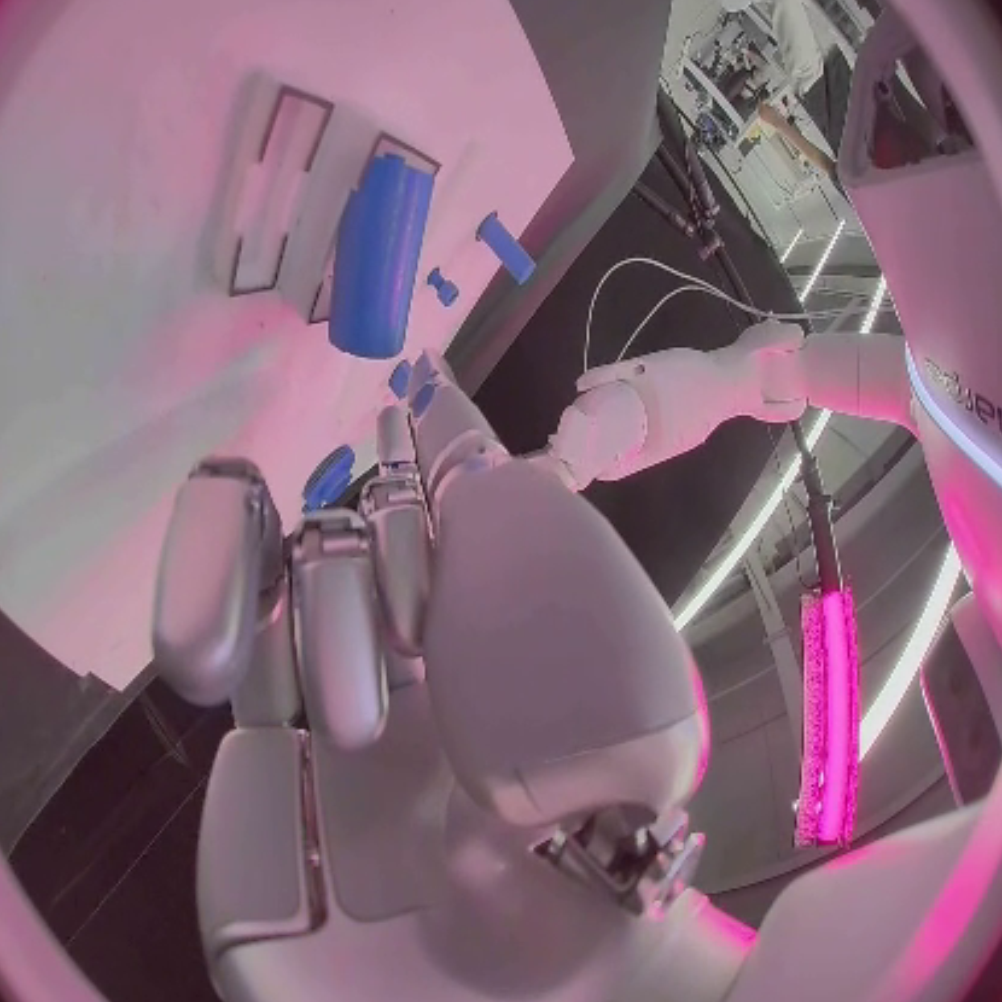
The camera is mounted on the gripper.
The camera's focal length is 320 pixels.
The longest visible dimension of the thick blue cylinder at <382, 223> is 61 millimeters.
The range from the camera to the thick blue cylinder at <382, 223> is 95 millimeters.
